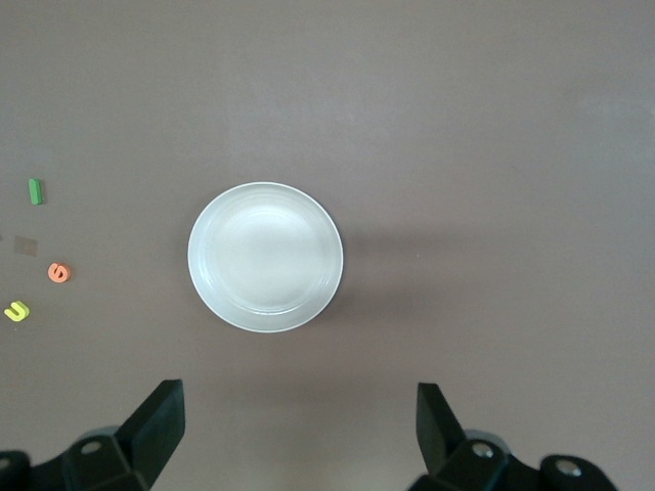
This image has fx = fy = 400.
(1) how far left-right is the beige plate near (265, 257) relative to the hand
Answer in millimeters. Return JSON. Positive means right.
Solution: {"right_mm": -72}
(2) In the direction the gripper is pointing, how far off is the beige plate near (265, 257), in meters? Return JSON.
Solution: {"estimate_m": 0.368}
